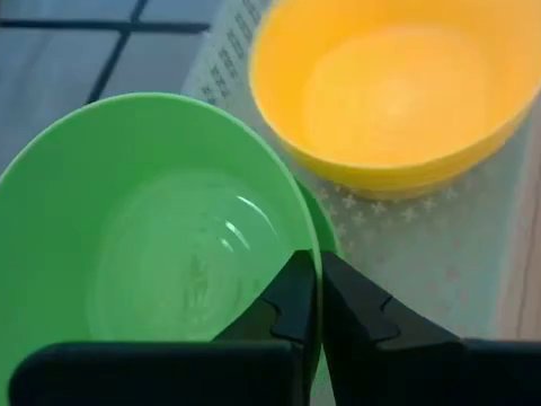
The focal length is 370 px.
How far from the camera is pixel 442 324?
281 mm

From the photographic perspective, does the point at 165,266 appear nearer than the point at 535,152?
Yes

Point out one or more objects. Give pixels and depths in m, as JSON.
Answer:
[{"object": "green mini bowl", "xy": [134, 259], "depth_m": 0.152}]

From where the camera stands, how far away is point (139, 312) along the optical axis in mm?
150

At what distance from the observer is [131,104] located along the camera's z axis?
127 mm

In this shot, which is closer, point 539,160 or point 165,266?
point 165,266

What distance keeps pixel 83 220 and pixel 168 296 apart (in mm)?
45

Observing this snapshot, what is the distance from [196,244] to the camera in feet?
0.479

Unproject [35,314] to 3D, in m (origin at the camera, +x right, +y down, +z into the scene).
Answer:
(-0.088, 0.042, 0.138)

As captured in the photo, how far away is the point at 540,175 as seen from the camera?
293 millimetres

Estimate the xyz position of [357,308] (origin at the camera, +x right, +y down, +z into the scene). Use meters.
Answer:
(0.017, 0.020, 0.070)

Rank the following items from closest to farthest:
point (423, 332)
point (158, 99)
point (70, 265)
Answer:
point (423, 332) < point (158, 99) < point (70, 265)

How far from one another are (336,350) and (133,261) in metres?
0.101

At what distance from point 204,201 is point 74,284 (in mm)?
63

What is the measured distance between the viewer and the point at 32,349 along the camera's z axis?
0.436ft

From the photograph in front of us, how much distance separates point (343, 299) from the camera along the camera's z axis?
7.5cm

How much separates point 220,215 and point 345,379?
84 mm

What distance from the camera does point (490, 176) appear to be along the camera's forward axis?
30.7 cm
